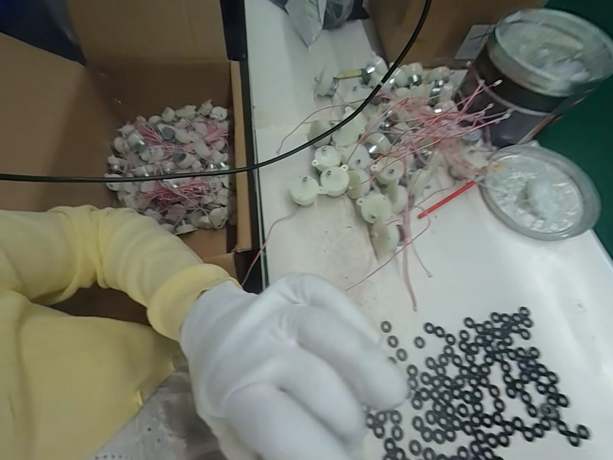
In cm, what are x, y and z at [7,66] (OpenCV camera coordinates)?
(-53.0, -29.1, 46.8)

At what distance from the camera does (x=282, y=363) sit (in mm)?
126

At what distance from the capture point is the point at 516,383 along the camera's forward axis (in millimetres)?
244

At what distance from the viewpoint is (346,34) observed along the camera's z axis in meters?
0.478

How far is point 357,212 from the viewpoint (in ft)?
1.025

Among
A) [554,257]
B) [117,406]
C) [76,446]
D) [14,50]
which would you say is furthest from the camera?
[14,50]

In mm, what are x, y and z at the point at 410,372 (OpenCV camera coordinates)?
(97, 132, 245)

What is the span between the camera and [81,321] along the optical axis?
9.29 inches

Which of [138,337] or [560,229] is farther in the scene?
[560,229]

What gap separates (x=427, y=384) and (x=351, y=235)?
0.523 ft

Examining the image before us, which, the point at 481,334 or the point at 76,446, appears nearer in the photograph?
the point at 76,446

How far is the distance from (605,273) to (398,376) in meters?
0.330

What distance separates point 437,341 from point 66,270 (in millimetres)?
349

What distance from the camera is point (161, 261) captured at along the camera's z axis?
0.245m

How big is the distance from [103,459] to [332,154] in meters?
0.327

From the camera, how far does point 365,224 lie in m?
0.308

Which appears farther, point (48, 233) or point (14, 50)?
point (14, 50)

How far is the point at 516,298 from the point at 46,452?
1.303ft

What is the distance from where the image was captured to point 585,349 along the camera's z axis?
0.844ft

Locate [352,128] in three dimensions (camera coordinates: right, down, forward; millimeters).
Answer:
(55, -120, 313)

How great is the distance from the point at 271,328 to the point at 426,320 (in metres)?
0.190

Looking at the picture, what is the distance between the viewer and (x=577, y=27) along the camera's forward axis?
0.299 m

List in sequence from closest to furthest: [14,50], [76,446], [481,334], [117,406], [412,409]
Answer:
[76,446] < [117,406] < [412,409] < [481,334] < [14,50]
